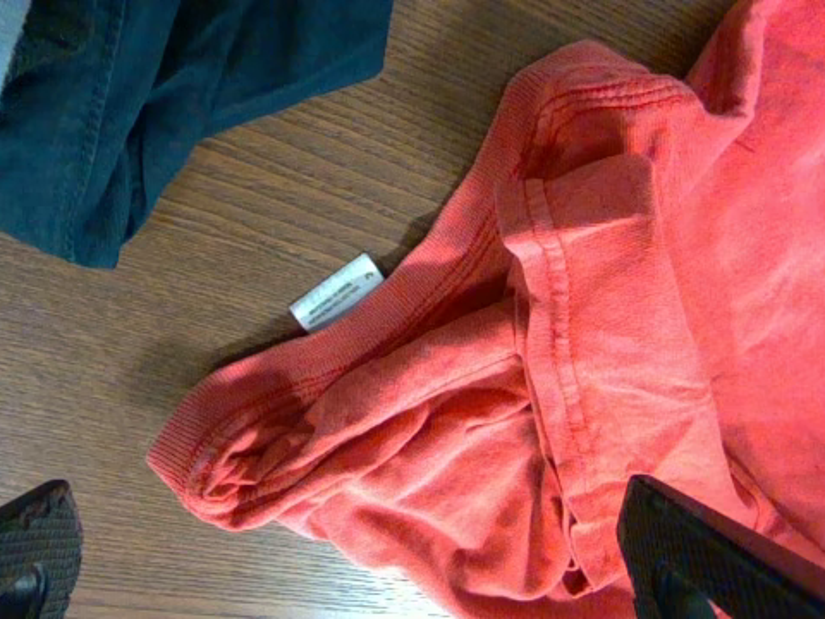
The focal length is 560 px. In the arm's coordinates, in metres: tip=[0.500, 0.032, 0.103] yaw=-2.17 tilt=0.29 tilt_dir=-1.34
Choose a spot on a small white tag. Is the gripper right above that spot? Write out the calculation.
Small white tag: pixel (346, 286)
Spot straight below the gripper: (294, 334)
Offset right in the picture ≈ 0.019 m
Offset up in the picture ≈ 0.017 m
Picture right, in the arm's axes = (cos(yaw), sin(yaw)) = (cos(-2.17), sin(-2.17)) = (-0.564, -0.826)
Picture up, in the arm's axes = (-sin(yaw), cos(yaw)) = (0.826, -0.564)
Move = offset right × picture right + offset up × picture up = 0.019 × (-0.564, -0.826) + 0.017 × (0.826, -0.564) = (0.003, -0.025) m
Goal = tip + move = (0.500, 0.032) + (0.003, -0.025) = (0.503, 0.007) m
Length of the move = √(0.003² + (-0.025)²) = 0.025 m
Lined up (within 0.02 m)? 0.025 ≥ 0.02, so no
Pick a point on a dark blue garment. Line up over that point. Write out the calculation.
Dark blue garment: pixel (177, 67)
Spot straight below the gripper: (294, 334)
Offset right in the picture ≈ -0.031 m
Offset up in the picture ≈ 0.082 m
Picture right, in the arm's axes = (cos(yaw), sin(yaw)) = (cos(-2.17), sin(-2.17)) = (-0.564, -0.826)
Picture up, in the arm's axes = (-sin(yaw), cos(yaw)) = (0.826, -0.564)
Move = offset right × picture right + offset up × picture up = -0.031 × (-0.564, -0.826) + 0.082 × (0.826, -0.564) = (0.085, -0.021) m
Goal = tip + move = (0.500, 0.032) + (0.085, -0.021) = (0.585, 0.011) m
Length of the move = √(0.085² + (-0.021)²) = 0.088 m
Lined up to begin with (within 0.02 m)? 0.088 ≥ 0.02, so no
